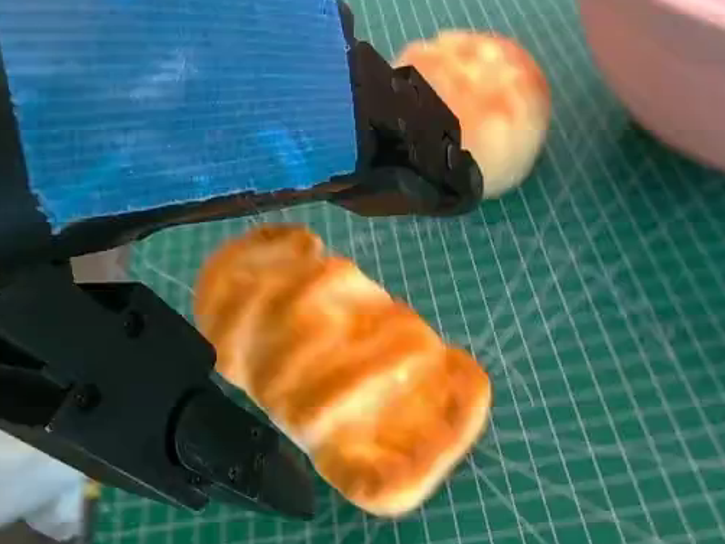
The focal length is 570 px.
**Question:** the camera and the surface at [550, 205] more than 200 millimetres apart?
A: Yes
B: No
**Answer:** A

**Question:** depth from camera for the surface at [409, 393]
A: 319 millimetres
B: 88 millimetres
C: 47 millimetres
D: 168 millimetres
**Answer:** D

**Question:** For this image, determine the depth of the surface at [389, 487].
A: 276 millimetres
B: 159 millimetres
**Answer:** B

